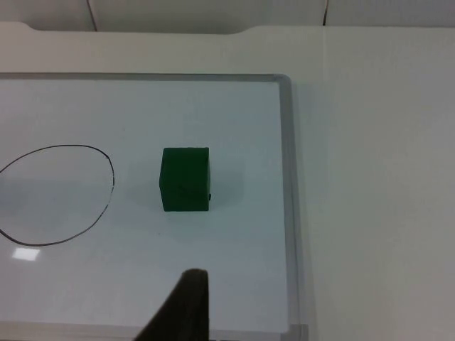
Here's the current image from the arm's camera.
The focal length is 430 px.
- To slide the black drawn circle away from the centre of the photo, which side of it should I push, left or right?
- Right.
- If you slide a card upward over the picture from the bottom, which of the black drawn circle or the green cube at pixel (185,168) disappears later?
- The green cube.
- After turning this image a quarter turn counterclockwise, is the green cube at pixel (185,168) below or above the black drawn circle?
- Above.
